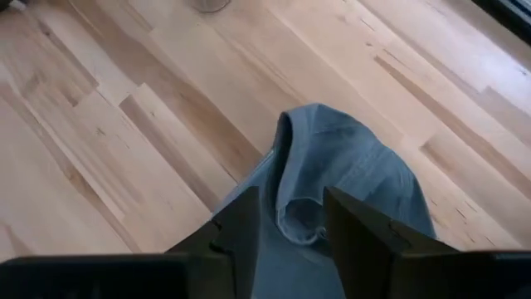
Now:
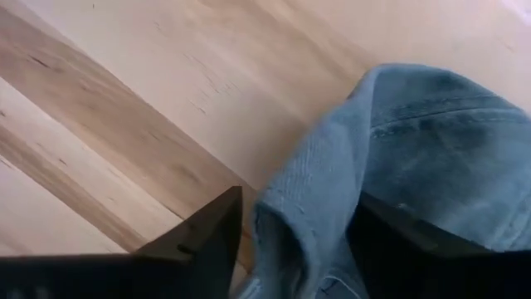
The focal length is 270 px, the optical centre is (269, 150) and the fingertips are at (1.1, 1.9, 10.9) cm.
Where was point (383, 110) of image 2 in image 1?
[321, 124]
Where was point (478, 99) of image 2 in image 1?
[354, 122]
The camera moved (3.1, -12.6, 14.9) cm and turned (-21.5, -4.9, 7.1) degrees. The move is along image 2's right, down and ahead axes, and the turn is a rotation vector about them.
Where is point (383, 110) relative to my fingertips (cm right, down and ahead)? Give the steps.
Match in image 1: (321, 124)
Lens distortion: small
Corrected for the turn = (321, 124) rotated by (21.5, 4.9, -7.1) degrees = (343, 2)
Disparity in y = 2 − 110 = -108 px
Pixels from centre = 2 − 150 = -148 px
Depth = (focal length × move down − pixels from centre × move ahead) / disparity = (270 × (-12.6) − (-148) × 14.9) / (-108) = (-3402 − (-2205.2)) / (-108) = -1196.8 / (-108) = 11.1 cm
Right of the camera = (x − centre x) × depth / focal length = (383 − 269) × 11.1 / 270 = 4.7 cm
Down from the camera = (y − centre y) × depth / focal length = (110 − 150) × 11.1 / 270 = -1.6 cm
Offset = (right, down, depth) − fingertips = (4.7, -1.6, 11.1) − (1.1, 1.9, 10.9) = (3.6, -3.5, 0.2) cm
Would the fingertips close on that exact spot? no
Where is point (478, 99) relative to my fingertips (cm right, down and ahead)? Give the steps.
Match in image 1: (354, 122)
Lens distortion: small
Corrected for the turn = (354, 122) rotated by (21.5, 4.9, -7.1) degrees = (382, -7)
Disparity in y = -7 − 99 = -106 px
Pixels from centre = -7 − 150 = -157 px
Depth = (focal length × move down − pixels from centre × move ahead) / disparity = (270 × (-12.6) − (-157) × 14.9) / (-106) = (-3402 − (-2339.3)) / (-106) = -1062.7 / (-106) = 10.0 cm
Right of the camera = (x − centre x) × depth / focal length = (478 − 269) × 10.0 / 270 = 7.7 cm
Down from the camera = (y − centre y) × depth / focal length = (99 − 150) × 10.0 / 270 = -1.9 cm
Offset = (right, down, depth) − fingertips = (7.7, -1.9, 10.0) − (1.1, 1.9, 10.9) = (6.6, -3.8, -0.9) cm
Would the fingertips close on that exact spot? no
